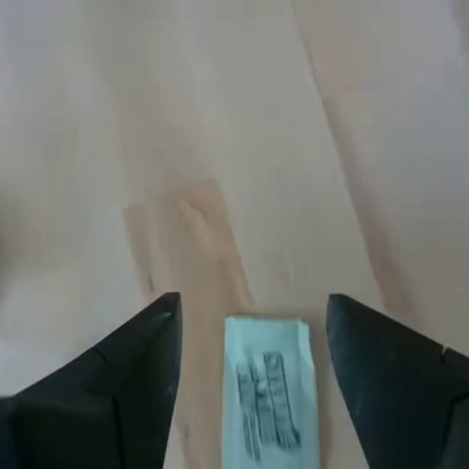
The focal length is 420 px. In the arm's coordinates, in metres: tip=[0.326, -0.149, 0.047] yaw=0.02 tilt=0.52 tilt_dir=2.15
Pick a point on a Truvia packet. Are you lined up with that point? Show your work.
Truvia packet: at (270, 391)
Spot straight below the gripper: (281, 301)
Gap right in the image ≈ -0.004 m
Gap up in the image ≈ -0.032 m
Image right, in the arm's axes = (cos(yaw), sin(yaw)) = (cos(0.02), sin(0.02)) = (1.000, 0.020)
Image up, in the arm's axes = (-sin(yaw), cos(yaw)) = (-0.020, 1.000)
Move = gap right × image right + gap up × image up = -0.004 × (1.000, 0.020) + (-0.032) × (-0.020, 1.000) = (-0.003, -0.032) m
Goal = tip + move = (0.326, -0.149) + (-0.003, -0.032) = (0.323, -0.181) m
Length of the move = √((-0.003)² + (-0.032)²) = 0.032 m
Lined up (within 0.02 m)? 0.032 ≥ 0.02, so no
